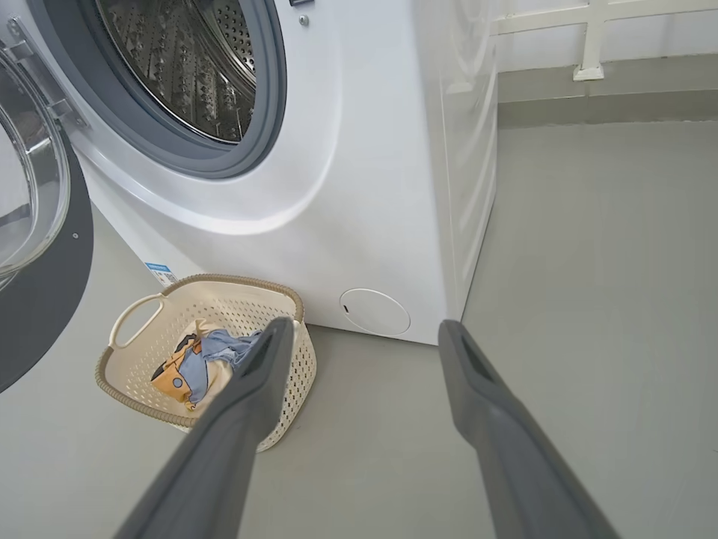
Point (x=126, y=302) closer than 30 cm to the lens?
nope
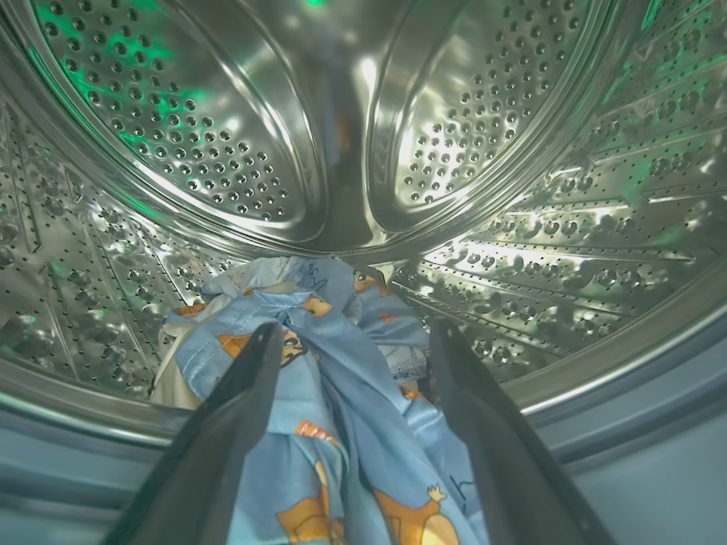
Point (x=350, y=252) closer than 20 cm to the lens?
nope
